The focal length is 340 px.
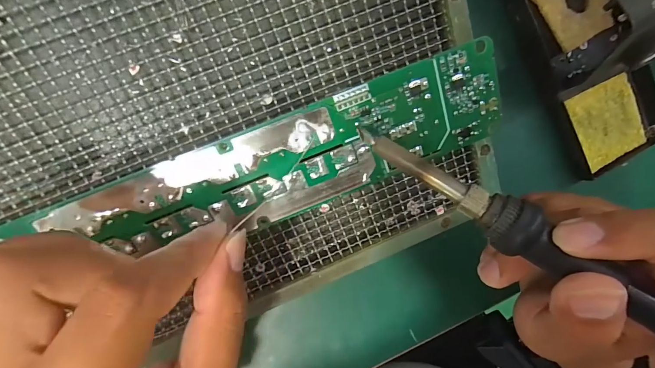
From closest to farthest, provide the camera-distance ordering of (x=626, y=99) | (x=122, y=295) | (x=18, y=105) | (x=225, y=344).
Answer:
(x=122, y=295)
(x=225, y=344)
(x=18, y=105)
(x=626, y=99)

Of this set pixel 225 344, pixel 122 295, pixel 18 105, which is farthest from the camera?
pixel 18 105

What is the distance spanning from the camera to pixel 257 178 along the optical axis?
0.16 meters

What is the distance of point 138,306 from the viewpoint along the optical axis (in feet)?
0.33

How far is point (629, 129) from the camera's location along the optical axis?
0.23 meters

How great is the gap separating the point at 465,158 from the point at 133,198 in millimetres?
176

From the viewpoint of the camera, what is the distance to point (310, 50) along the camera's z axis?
0.17 meters

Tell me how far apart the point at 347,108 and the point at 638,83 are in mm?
229

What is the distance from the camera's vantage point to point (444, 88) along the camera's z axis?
15.9 cm

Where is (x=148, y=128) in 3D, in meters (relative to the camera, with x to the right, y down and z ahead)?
(-0.085, -0.026, 0.169)

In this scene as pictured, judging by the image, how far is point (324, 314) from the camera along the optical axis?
9.15 inches

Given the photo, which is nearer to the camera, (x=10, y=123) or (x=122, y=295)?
(x=122, y=295)

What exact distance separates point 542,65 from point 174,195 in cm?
23.7

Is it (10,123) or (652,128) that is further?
(652,128)

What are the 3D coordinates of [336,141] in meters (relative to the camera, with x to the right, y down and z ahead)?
(0.004, -0.020, 0.160)

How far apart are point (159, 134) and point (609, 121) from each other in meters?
0.29

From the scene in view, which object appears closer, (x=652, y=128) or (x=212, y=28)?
(x=212, y=28)

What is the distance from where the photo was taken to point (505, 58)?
24.1 cm

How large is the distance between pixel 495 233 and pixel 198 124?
0.14 meters

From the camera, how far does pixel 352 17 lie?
0.556 ft

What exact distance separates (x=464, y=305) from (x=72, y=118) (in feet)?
0.82

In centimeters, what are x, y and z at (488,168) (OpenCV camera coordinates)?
(9.8, -0.9, 20.1)

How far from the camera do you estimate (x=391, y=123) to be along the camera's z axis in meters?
0.16
